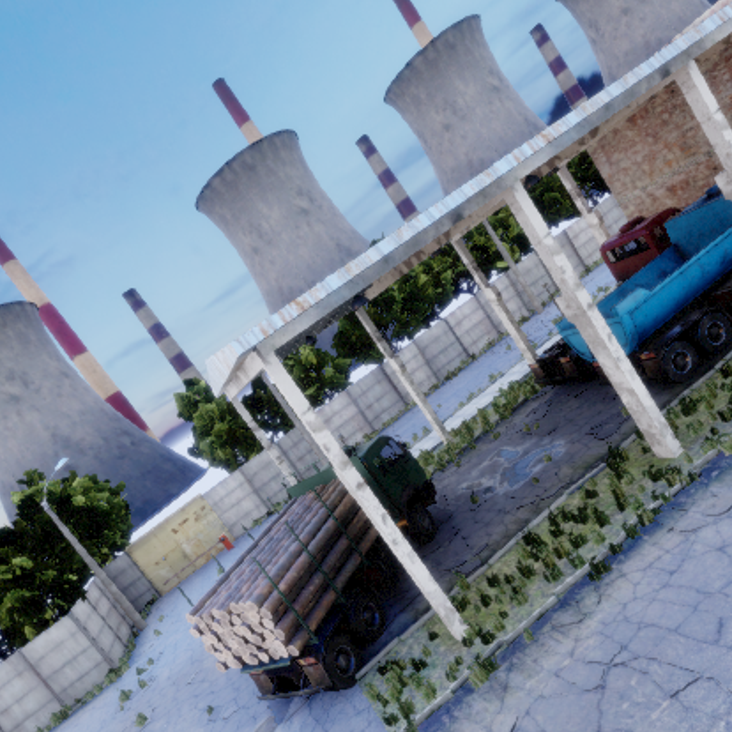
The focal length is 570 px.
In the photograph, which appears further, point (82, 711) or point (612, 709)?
point (82, 711)

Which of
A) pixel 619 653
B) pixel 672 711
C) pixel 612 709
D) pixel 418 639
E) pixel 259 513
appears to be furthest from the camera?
pixel 259 513

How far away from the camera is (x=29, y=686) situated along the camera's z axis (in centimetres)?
2442

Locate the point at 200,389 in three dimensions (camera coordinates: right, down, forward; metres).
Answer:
(-14.92, 2.38, 49.82)

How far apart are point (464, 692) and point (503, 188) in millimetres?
10799

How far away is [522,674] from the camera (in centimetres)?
1036

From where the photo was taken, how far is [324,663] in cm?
1281

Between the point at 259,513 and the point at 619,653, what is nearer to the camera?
the point at 619,653

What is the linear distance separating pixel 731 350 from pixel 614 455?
16.9 ft

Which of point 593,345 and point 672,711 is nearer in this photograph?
point 672,711

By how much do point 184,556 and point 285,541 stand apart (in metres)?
23.9

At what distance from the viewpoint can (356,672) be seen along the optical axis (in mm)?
13309

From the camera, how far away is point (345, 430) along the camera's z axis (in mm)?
38979

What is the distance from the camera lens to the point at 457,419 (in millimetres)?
29853

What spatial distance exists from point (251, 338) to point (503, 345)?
1236 inches

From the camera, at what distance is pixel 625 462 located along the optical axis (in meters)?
15.5

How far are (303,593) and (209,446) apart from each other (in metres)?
38.9

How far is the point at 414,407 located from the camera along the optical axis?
130 ft

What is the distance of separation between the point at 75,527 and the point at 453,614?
1120 inches

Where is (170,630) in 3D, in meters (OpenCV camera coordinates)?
(-9.84, 13.32, 26.50)

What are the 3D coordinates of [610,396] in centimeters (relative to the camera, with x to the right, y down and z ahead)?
(843, 122, 2020)

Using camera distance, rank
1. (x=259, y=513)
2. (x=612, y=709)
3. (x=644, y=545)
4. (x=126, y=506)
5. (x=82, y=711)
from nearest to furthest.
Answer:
(x=612, y=709), (x=644, y=545), (x=82, y=711), (x=259, y=513), (x=126, y=506)

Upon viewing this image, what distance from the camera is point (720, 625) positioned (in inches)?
353
